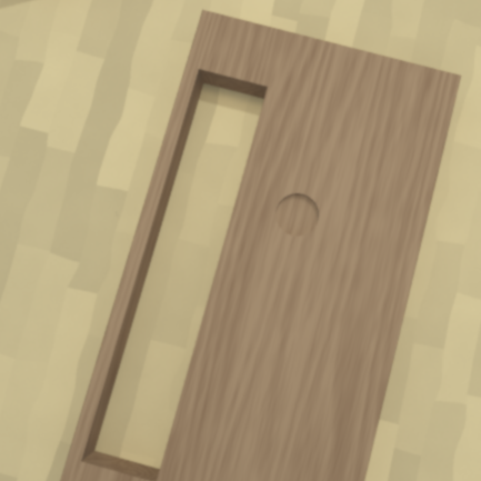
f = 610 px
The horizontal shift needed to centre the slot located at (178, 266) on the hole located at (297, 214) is 5 centimetres.
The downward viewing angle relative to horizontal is 83°.
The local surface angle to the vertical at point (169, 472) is 90°.
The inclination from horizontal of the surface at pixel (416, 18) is 0°.
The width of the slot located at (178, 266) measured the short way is 3 centimetres.
